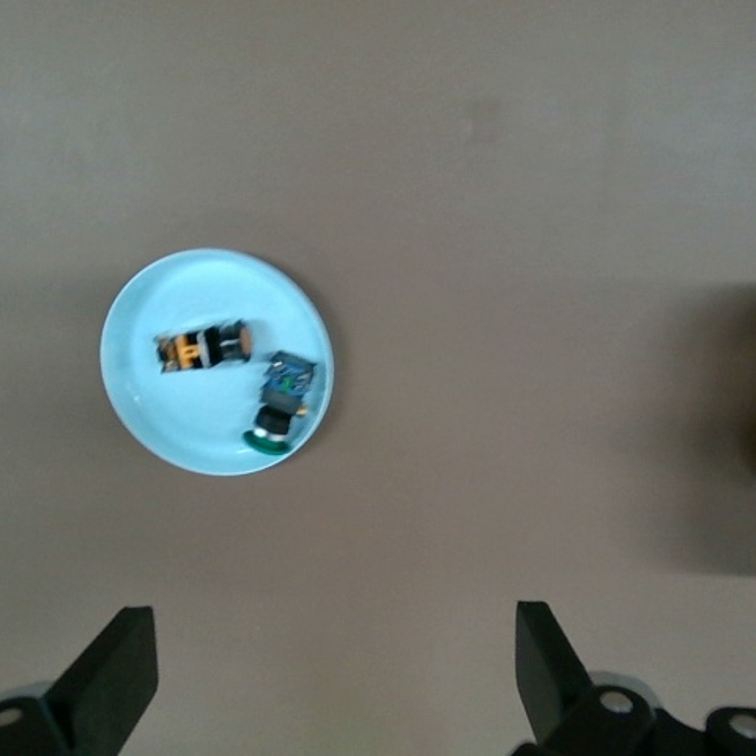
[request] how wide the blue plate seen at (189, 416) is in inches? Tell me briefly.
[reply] Somewhere near 7.2 inches.
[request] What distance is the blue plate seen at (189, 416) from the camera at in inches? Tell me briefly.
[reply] The blue plate seen at (189, 416) sits about 20.2 inches away.
